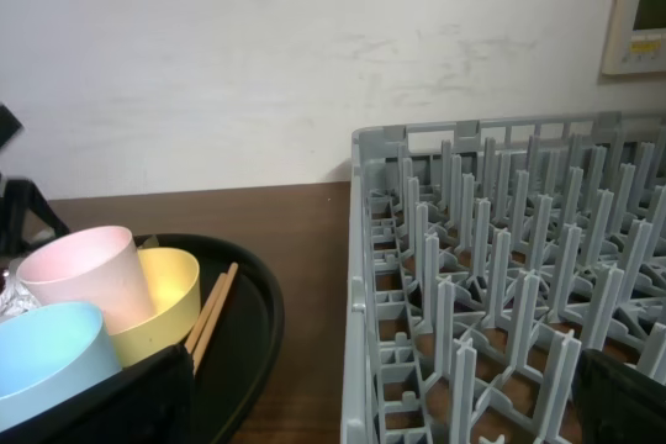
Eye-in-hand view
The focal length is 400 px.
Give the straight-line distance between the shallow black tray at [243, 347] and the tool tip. Approx. 268 mm.
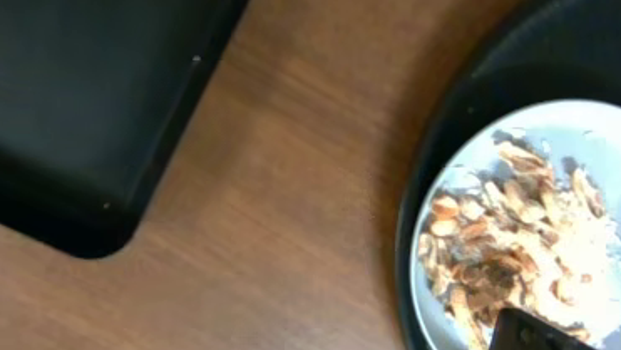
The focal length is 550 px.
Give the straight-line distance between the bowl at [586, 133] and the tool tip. Approx. 318 mm.
